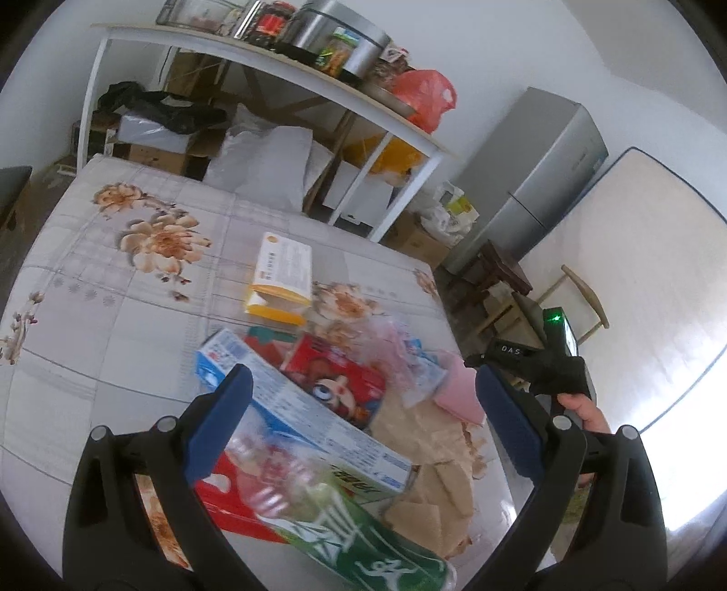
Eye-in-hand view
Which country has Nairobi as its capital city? Kenya
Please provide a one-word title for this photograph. Clutter
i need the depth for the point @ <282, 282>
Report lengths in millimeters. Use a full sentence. In camera coordinates, the point @ <282, 282> has a depth of 298 millimetres.
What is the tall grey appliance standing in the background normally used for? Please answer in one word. Refrigeration
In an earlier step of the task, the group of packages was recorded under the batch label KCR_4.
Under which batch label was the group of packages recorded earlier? Batch label KCR_4
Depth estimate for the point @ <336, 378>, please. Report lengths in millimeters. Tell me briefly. The depth of the point @ <336, 378> is 216 millimetres.
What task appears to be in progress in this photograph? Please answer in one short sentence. Grippers appear to be sorting or picking up assorted packages on a table.
